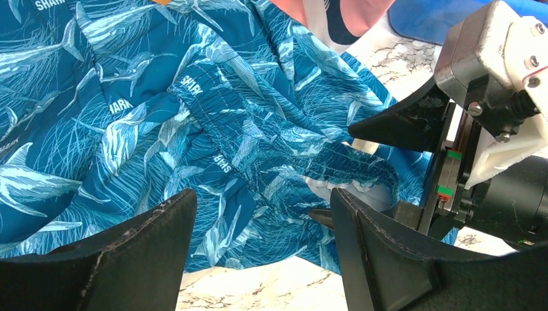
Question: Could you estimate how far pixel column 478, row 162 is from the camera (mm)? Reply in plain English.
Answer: The depth is 155 mm.

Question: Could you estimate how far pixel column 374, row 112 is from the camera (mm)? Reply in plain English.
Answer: The depth is 313 mm.

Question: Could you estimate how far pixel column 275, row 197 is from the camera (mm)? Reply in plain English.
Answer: The depth is 282 mm.

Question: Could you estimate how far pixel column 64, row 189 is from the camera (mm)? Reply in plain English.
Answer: The depth is 225 mm.

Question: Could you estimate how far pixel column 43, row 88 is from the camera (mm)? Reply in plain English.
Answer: The depth is 256 mm.

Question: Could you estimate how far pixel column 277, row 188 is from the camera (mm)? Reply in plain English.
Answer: The depth is 280 mm.

